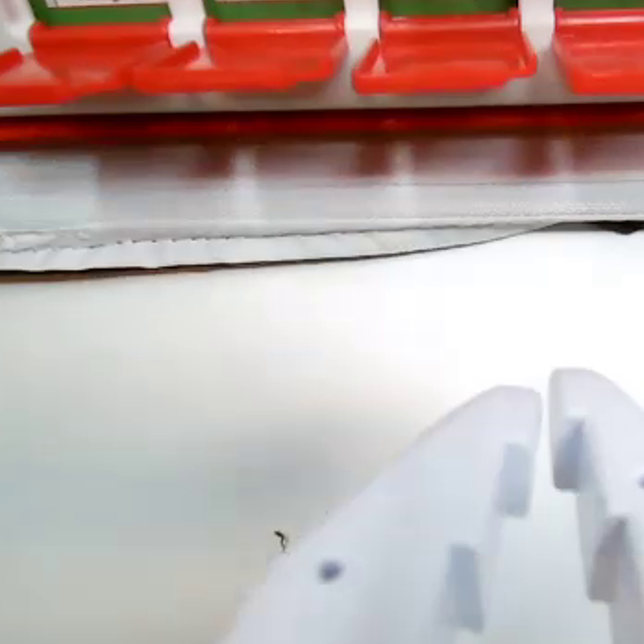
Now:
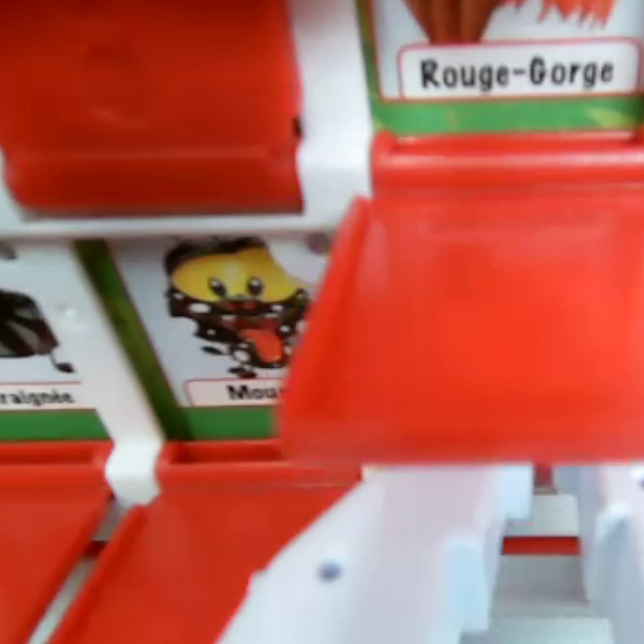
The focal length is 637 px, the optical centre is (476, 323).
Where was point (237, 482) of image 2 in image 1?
[259, 41]
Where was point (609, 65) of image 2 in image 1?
out of view
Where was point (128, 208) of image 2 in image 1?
out of view
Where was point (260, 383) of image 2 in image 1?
out of view
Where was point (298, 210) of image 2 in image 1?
out of view
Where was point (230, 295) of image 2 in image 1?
out of view
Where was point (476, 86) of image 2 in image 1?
out of view
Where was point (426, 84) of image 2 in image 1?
out of view
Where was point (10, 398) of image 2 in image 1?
out of view
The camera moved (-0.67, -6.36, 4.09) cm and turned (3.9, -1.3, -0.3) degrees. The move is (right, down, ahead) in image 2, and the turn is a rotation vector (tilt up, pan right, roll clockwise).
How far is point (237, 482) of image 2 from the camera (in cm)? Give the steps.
Same point in image 1: (259, 41)
Lens distortion: small
Corrected for the turn = (259, 41) rotated by (-3.9, 1.3, 0.3) degrees = (282, 92)
Parallax in y = 92 − 482 = -390 px
Pixels from centre = 92 − 323 = -231 px
Depth = (focal length × move down − pixels from centre × move ahead) / parallax = (637 × (-6.36) − (-231) × 4.09) / (-390) = (-4051.32 − (-944.79)) / (-390) = -3106.53 / (-390) = 8.0 cm
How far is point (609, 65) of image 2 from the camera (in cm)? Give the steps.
Same point in image 1: out of view, so can't triangulate
Estimated depth ≈ 5.5 cm
